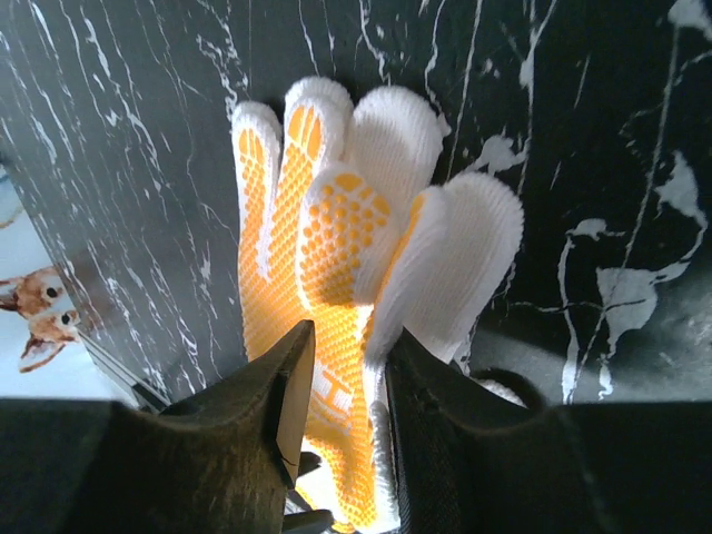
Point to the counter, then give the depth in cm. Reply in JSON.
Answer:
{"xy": [134, 134], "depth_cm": 25.3}

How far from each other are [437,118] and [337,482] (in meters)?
0.168

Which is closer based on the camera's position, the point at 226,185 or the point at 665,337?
the point at 665,337

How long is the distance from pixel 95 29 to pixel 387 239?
0.708 feet

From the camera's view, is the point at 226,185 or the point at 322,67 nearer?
the point at 322,67

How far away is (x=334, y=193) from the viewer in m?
0.130

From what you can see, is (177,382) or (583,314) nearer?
(583,314)

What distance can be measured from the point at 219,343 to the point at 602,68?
0.278 meters

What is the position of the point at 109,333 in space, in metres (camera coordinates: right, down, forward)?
(-0.313, 0.078, 0.547)

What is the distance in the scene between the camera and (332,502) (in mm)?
216

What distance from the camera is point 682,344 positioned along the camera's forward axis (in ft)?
0.342

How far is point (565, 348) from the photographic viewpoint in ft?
0.414

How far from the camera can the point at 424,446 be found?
69 millimetres

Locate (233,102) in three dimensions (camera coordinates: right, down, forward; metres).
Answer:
(-0.051, -0.070, 0.179)

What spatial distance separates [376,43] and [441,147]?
0.115 ft

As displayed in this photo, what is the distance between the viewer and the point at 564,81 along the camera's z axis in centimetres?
9.7

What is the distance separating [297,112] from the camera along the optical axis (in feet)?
0.446

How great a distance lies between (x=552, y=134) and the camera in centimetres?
10.3
